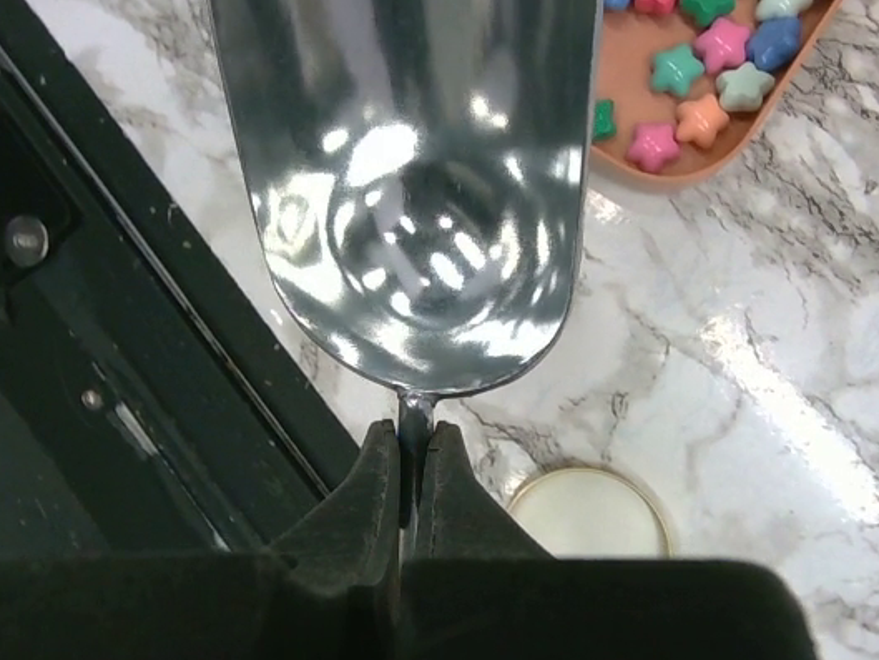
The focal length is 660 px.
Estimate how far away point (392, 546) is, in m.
0.08
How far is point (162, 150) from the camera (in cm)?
37.0
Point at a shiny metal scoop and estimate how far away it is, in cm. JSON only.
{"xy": [407, 83], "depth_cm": 10.8}
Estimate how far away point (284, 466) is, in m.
0.37
